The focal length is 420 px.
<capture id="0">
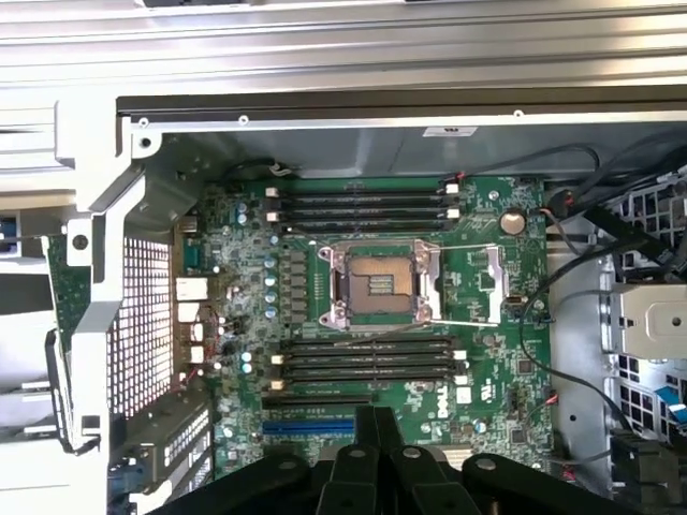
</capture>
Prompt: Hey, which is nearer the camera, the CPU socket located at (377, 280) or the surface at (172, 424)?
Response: surface at (172, 424)

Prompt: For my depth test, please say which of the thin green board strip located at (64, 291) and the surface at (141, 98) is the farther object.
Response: thin green board strip located at (64, 291)

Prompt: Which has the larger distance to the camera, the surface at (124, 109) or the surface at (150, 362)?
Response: surface at (150, 362)

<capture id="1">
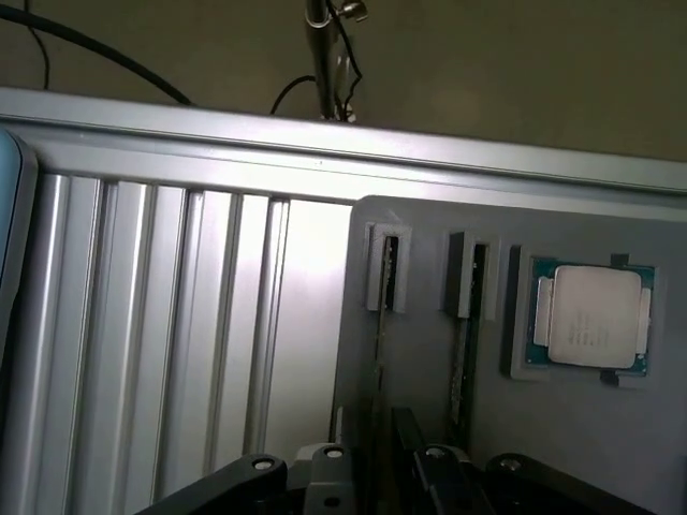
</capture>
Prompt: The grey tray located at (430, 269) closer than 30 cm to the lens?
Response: Yes.

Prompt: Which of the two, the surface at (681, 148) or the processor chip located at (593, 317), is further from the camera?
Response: surface at (681, 148)

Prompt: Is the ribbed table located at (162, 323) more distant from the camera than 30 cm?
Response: No.

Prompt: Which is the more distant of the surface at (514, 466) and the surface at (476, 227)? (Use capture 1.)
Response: surface at (476, 227)

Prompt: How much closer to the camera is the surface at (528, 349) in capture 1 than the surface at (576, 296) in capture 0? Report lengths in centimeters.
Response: 18.5

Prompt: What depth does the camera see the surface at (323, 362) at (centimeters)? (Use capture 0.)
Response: 35.5

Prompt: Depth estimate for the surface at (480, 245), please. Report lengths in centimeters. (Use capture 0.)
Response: 36.0

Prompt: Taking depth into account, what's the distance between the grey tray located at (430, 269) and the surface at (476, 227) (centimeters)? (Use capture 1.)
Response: 2.8

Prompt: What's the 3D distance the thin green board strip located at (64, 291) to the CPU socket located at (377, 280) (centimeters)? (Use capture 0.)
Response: 23.3

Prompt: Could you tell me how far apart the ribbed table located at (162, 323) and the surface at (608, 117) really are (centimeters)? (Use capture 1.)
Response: 122.1

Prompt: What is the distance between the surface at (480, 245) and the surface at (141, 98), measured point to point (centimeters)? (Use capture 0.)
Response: 27.3

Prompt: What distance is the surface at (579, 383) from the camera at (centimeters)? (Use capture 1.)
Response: 19.1

